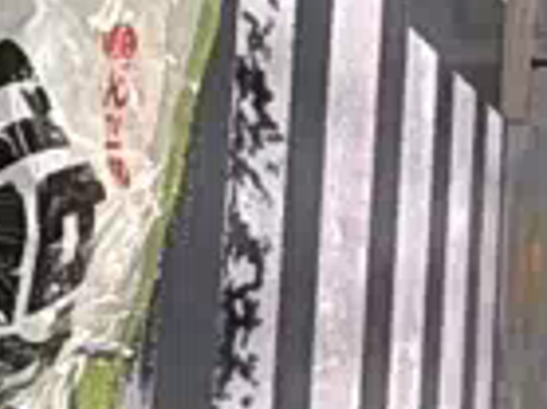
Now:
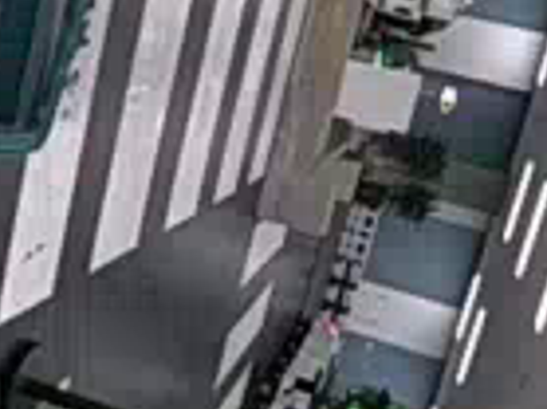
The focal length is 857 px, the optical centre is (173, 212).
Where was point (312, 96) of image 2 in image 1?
[528, 344]
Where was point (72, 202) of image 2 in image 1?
out of view
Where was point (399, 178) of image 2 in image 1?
out of view
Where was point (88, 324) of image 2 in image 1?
out of view
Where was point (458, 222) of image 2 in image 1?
out of view
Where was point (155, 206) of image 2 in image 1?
out of view
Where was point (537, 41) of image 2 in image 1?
out of view
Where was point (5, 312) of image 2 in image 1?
out of view
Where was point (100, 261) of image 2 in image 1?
out of view
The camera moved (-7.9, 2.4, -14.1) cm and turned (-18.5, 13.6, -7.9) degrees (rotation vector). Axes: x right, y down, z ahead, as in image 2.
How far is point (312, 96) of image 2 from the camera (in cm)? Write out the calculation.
Match in image 1: (528, 344)
Lens distortion: small
Without the rotation = (528, 344) rotated by (18.5, -13.6, 7.9) degrees = (304, 96)
Shift in x = 304 - 312 = -8 px, too small to triangulate
Estimated depth: about 699.9 cm
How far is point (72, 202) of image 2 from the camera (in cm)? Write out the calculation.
Match in image 1: out of view, so can't triangulate
Estimated depth: about 302.5 cm
